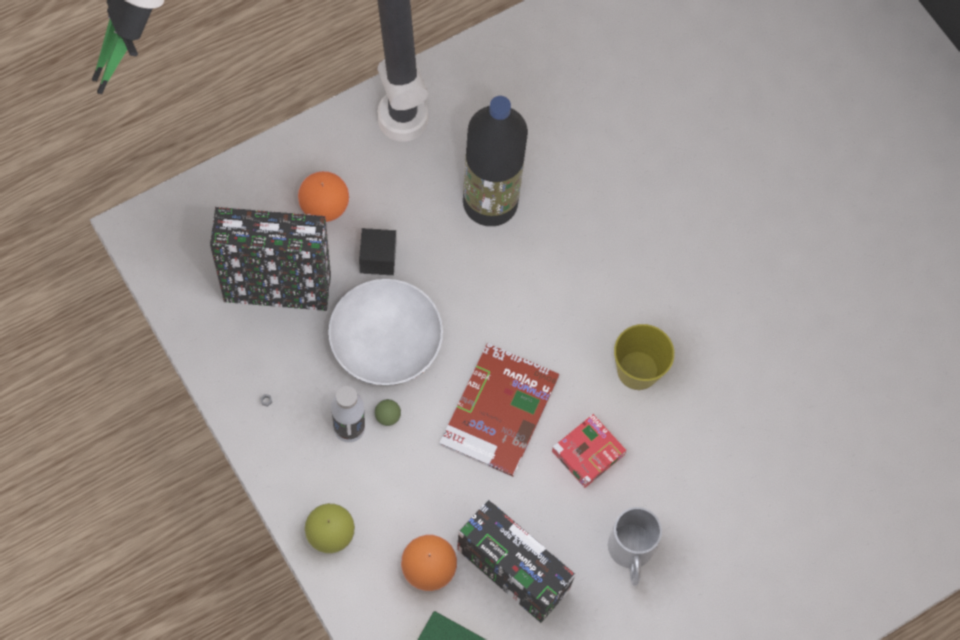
What's the depth of the block at (x=377, y=251) in this frame?

2.69 meters

What's the as-the-crow-flies distance from the block at (x=377, y=251) to the box at (x=589, y=450)?

0.44 meters

How far is the cup at (x=643, y=355) from where the picture was taken?

2.70 meters

Looking at this photo, what's the depth of the box at (x=589, y=450)?

2.61 meters

Could you estimate how far the point at (x=460, y=350) is from the camera?

2.69 meters

